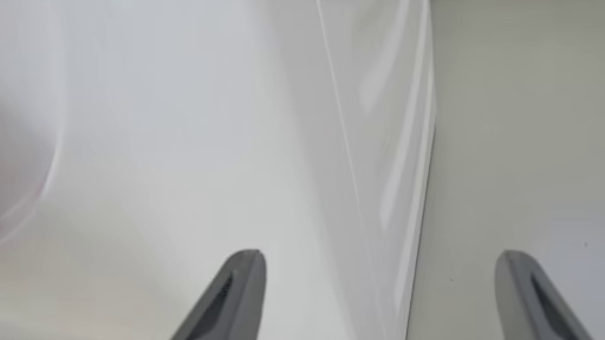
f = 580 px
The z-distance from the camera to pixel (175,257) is 28.6 centimeters.
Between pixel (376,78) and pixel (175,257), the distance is 15.2 centimeters.
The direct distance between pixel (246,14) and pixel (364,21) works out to 13.9 centimeters.
